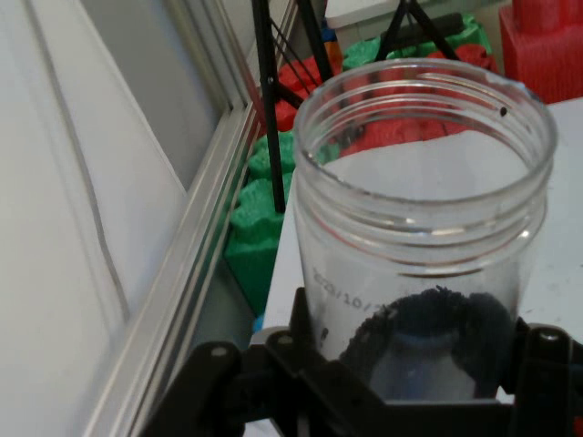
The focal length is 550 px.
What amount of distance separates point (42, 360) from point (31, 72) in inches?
12.14

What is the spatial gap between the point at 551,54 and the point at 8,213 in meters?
0.674

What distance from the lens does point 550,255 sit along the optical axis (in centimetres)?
51.9

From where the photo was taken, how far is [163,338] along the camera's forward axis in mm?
619

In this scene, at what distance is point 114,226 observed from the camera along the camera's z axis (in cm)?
70.2

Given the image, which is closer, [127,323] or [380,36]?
[127,323]

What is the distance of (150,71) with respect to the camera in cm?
84.7

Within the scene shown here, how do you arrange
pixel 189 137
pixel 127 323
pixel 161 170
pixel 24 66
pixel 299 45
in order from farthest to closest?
pixel 299 45 > pixel 189 137 > pixel 161 170 > pixel 127 323 > pixel 24 66

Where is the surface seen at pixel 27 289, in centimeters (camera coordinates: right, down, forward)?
(-26.5, 7.1, 55.8)

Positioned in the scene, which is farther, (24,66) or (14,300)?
(24,66)

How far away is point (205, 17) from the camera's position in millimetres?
960

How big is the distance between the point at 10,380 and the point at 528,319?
47.3 cm

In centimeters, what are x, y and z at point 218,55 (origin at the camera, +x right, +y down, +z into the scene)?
(-13.3, -29.5, 100.4)

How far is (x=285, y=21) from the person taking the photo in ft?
4.652

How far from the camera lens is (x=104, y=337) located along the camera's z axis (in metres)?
0.654

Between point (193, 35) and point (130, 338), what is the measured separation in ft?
1.875

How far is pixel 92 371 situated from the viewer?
626mm
